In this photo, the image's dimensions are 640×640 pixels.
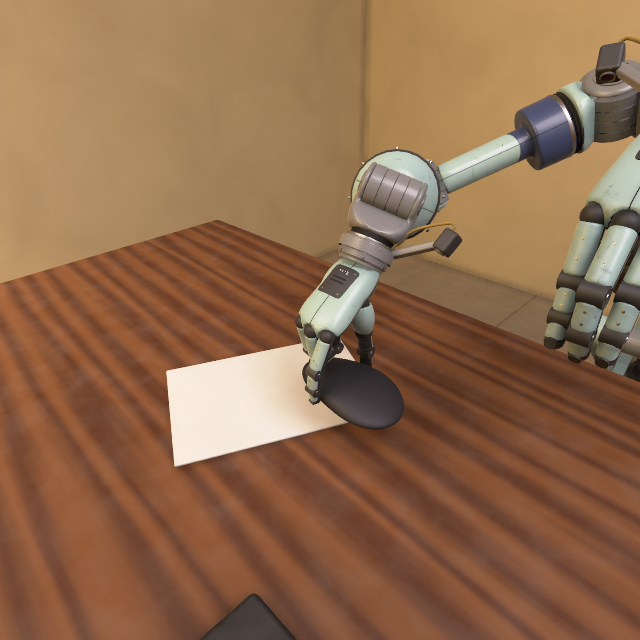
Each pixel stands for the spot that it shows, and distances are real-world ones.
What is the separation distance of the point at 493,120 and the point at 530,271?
76.5cm

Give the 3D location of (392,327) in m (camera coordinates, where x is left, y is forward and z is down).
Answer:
(-0.125, 0.822, 0.013)

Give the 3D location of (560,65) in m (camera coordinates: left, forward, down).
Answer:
(-1.010, 1.996, -1.069)

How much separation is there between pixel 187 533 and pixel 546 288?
2.337 m

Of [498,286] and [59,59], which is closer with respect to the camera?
[59,59]

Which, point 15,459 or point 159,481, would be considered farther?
point 15,459

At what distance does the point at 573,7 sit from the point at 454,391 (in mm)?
1990

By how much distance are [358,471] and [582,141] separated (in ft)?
2.108

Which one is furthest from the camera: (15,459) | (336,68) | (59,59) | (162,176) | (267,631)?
(336,68)

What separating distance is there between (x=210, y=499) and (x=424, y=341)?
0.422 meters

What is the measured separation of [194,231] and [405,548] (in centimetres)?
101.2

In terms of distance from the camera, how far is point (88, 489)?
0.540 meters

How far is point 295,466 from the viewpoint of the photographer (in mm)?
560

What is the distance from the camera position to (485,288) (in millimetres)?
2538

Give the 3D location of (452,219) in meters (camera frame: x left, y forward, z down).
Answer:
(-0.738, 2.648, -0.560)

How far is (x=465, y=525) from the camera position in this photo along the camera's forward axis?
0.487 metres

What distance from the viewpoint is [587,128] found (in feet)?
2.527

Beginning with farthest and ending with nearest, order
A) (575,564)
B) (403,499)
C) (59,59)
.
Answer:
(59,59) > (403,499) > (575,564)

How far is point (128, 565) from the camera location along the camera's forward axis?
46.0 cm

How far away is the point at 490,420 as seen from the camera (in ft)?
2.027

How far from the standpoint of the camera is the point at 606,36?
1848 mm

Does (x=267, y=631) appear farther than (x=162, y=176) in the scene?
No

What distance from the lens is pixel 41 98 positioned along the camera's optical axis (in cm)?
167.3
